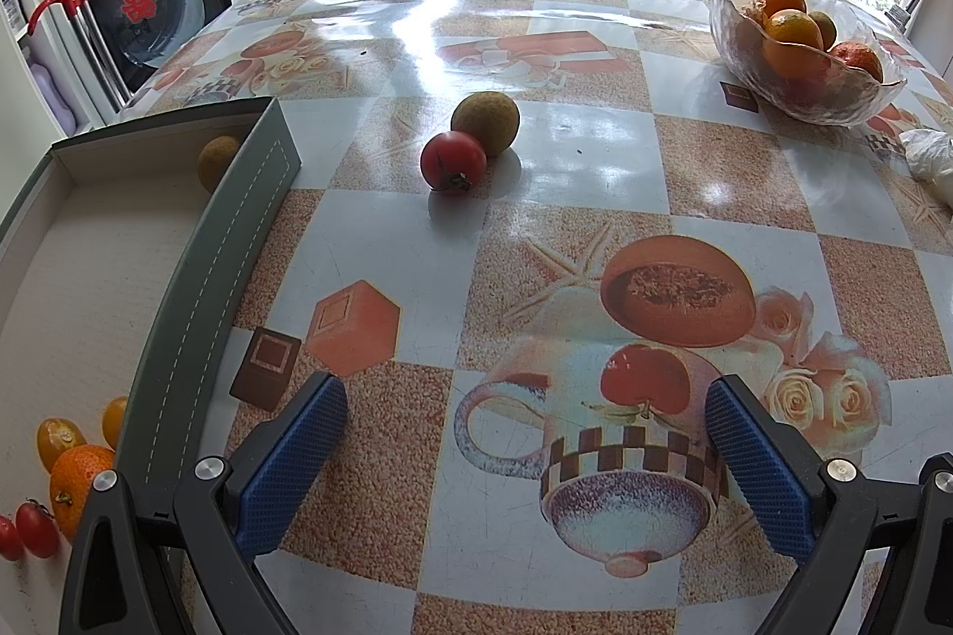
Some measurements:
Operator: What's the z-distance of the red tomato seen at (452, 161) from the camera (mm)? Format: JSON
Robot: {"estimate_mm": 141}
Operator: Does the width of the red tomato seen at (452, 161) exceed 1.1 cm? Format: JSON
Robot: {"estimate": true}
